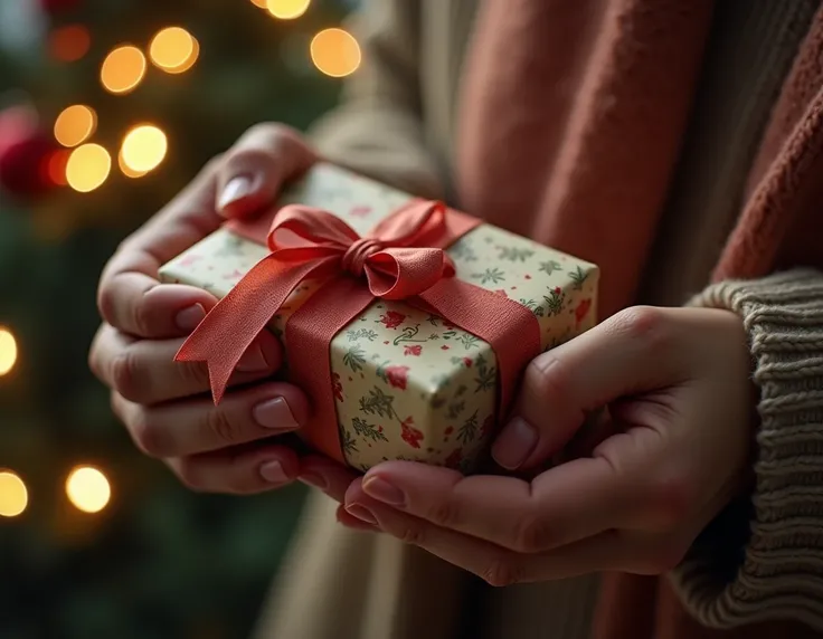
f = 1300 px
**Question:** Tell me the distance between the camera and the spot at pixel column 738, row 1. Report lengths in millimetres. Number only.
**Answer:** 403

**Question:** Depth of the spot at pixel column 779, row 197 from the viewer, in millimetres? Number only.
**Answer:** 375

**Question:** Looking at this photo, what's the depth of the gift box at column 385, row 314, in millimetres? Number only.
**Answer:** 379

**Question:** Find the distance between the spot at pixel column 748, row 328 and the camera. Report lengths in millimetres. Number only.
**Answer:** 371

